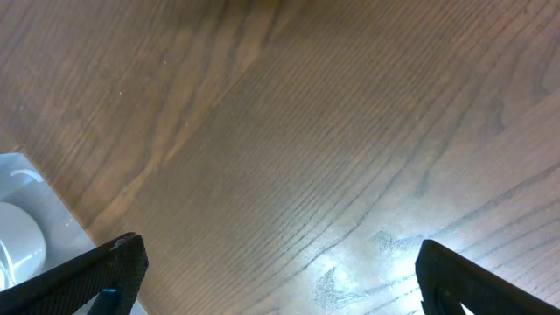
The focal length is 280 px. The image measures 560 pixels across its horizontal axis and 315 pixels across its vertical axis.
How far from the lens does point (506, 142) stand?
0.715 feet

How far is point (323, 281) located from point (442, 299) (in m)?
0.202

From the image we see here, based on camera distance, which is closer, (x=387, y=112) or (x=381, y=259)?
(x=387, y=112)

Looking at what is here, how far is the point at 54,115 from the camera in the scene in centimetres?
29.6

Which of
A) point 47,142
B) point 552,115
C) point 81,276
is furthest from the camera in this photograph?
point 47,142

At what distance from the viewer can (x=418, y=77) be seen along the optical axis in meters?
0.222

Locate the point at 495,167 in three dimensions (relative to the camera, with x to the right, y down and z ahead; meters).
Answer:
(0.173, 0.009, 0.222)

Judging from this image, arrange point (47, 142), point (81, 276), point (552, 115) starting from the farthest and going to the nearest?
point (47, 142)
point (552, 115)
point (81, 276)

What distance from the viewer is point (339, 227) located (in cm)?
25.6

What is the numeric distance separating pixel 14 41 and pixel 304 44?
0.985 feet

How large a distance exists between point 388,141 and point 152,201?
235 mm

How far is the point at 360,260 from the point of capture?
0.258 meters

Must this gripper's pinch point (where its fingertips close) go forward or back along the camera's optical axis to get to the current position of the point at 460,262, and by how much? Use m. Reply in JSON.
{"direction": "back", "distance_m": 0.020}

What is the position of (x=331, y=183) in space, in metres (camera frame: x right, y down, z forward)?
(0.047, 0.024, 0.251)

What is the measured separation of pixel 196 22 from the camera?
9.84 inches

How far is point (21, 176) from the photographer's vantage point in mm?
317

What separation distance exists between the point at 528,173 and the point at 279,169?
7.76 inches

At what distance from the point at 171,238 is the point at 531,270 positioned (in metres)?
0.324

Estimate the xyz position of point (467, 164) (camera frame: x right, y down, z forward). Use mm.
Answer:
(153, 7, 226)

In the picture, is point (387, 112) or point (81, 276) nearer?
point (81, 276)

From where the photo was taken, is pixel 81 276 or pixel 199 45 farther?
pixel 199 45

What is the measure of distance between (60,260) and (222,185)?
0.743ft

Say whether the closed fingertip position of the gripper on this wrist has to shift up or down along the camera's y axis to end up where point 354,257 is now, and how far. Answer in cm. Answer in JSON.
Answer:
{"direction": "down", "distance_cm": 5.8}

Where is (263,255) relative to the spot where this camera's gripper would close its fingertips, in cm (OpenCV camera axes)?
(-1.3, 6.1, 18.1)

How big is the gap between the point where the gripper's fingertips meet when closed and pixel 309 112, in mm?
168

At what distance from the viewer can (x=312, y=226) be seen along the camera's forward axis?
10.28 inches

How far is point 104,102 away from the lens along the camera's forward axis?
11.10 inches
